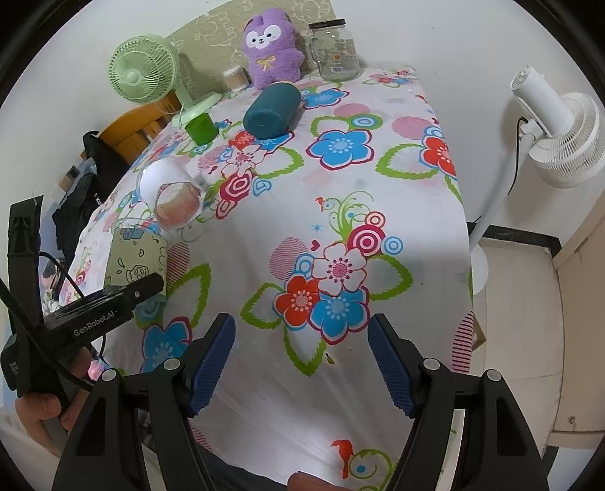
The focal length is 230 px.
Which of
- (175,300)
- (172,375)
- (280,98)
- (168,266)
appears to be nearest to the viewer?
(172,375)

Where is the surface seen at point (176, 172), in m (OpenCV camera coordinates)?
(-0.142, -0.097, 0.225)

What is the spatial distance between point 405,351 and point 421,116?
31.4 centimetres

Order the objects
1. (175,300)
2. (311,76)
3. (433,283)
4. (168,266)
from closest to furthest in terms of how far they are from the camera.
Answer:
(433,283)
(175,300)
(168,266)
(311,76)

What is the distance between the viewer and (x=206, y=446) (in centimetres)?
12.5

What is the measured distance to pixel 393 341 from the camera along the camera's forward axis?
0.287 feet

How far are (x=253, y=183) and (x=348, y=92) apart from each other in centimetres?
26.3

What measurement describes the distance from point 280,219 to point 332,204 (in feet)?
0.164

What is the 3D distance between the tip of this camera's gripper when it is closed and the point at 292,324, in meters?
0.035

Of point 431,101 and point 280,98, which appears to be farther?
point 431,101

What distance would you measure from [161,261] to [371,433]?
232mm

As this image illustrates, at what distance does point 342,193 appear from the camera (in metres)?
0.209

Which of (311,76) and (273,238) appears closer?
(273,238)

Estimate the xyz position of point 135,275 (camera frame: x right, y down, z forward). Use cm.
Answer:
(-15.3, 1.7, 17.7)

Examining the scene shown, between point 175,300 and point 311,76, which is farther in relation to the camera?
point 311,76

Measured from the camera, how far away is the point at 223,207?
0.813 ft

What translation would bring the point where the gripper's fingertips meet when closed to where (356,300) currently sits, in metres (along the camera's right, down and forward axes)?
(0.038, -0.007, 0.028)

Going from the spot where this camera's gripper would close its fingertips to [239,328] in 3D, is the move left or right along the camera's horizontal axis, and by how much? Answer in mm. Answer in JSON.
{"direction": "left", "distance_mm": 49}

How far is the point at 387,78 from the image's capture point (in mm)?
341

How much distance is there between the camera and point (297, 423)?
0.124 m

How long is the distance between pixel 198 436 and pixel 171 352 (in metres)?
0.079

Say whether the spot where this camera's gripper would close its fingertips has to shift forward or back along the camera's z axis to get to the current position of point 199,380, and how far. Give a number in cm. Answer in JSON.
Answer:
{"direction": "back", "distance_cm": 5.9}

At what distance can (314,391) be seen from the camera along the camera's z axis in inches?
5.26

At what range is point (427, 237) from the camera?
16.5 cm

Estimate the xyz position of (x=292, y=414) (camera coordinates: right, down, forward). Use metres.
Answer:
(-0.005, 0.103, 0.129)

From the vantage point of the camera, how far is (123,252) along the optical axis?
6.87 inches

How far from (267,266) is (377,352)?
4.66 inches
